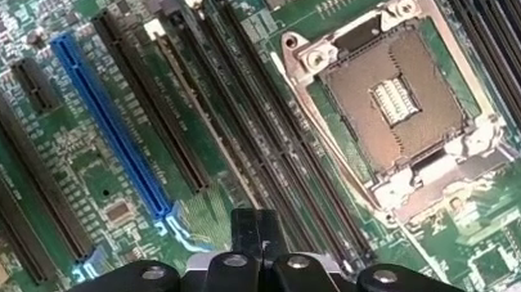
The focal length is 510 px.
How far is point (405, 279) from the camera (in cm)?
10.4
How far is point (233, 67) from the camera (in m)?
0.225
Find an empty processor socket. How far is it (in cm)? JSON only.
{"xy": [393, 97], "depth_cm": 23.1}
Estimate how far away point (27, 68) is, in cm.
21.8
